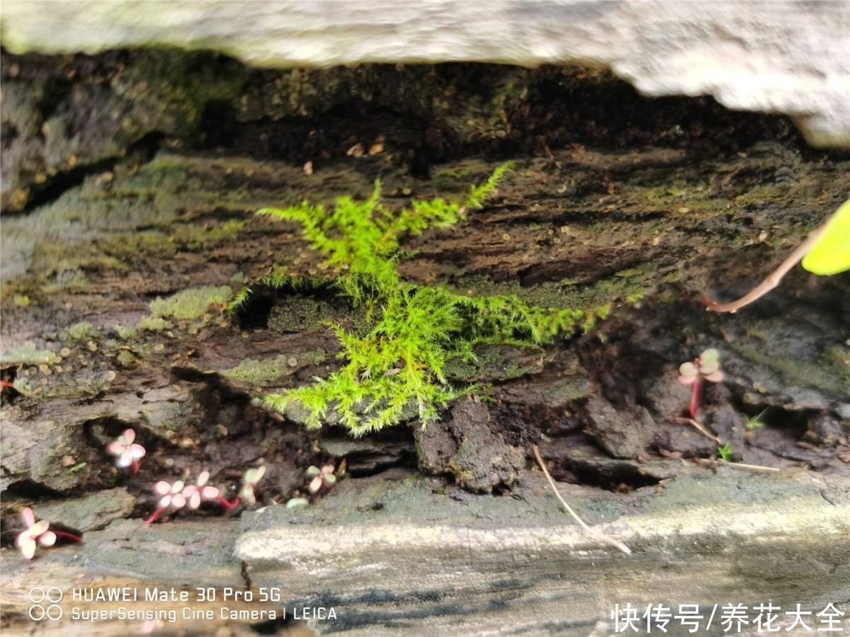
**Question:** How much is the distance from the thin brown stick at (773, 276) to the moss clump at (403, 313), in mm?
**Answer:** It comes to 66 mm.

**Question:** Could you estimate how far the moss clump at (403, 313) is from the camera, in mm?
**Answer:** Somewhere near 137 mm.

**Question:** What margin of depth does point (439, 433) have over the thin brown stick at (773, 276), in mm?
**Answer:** Approximately 25 mm.

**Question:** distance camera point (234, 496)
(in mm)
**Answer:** Maybe 155 mm.

